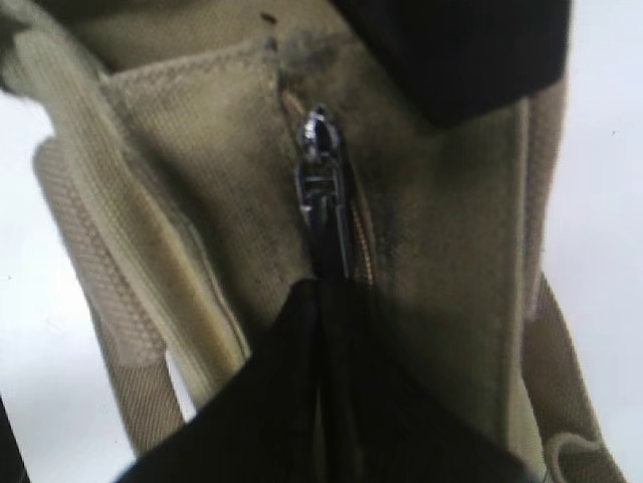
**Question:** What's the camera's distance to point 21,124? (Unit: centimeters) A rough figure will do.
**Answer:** 26 cm.

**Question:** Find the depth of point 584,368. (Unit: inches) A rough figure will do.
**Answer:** 11 in.

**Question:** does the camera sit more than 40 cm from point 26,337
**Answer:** No.

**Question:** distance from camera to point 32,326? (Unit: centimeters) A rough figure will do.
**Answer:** 26 cm.

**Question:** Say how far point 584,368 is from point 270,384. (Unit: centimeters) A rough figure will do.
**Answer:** 27 cm.

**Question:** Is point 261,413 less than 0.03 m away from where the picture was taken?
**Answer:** No.

